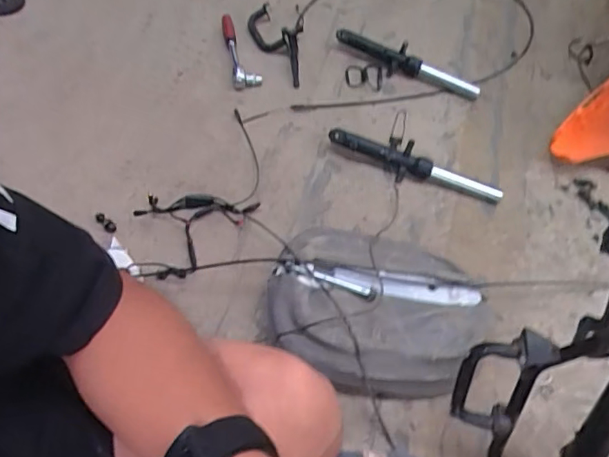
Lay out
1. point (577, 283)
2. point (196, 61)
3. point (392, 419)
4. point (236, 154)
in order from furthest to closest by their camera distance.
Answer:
point (196, 61), point (236, 154), point (577, 283), point (392, 419)

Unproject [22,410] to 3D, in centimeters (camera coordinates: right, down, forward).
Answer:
(-20.2, 13.0, 37.5)

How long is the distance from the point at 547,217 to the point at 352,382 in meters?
0.508

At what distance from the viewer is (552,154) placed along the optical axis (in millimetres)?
1030

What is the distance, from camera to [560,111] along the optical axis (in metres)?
1.115

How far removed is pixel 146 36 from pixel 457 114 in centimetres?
75.5

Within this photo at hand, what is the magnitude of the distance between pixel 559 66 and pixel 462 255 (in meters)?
0.564

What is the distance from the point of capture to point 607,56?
1187mm

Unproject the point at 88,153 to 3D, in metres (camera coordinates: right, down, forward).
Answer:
(-0.420, -0.146, 1.020)

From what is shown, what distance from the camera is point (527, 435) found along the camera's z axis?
2.612 feet

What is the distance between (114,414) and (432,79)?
949 millimetres

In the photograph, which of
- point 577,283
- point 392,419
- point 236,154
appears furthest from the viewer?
point 236,154

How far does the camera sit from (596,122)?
1.053 metres

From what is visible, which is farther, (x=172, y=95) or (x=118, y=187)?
(x=172, y=95)

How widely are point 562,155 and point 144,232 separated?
798 mm

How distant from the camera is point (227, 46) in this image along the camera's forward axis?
3.580ft

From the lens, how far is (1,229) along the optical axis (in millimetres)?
295

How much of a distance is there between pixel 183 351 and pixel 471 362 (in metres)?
0.416

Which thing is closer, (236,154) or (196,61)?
(236,154)

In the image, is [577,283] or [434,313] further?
[577,283]

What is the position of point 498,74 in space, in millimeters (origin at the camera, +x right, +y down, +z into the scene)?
(421, -335, 1146)

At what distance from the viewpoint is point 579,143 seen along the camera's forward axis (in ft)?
3.379

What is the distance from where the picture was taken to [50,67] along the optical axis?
43.21 inches
